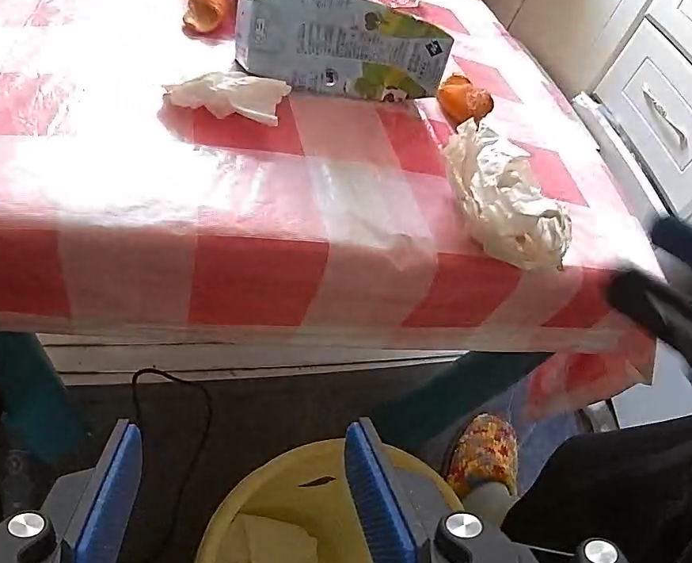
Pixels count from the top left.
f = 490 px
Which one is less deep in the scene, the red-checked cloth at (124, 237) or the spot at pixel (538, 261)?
The red-checked cloth at (124, 237).
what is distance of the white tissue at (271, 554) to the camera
~485mm.
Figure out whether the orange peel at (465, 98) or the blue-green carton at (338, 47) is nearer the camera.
The blue-green carton.
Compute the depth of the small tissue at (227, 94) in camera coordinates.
~219mm.
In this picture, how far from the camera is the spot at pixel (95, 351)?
~553mm.
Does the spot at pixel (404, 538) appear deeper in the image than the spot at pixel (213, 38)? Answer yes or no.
No.
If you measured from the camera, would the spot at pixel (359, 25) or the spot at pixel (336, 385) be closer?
The spot at pixel (359, 25).
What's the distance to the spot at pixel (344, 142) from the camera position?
~255mm.
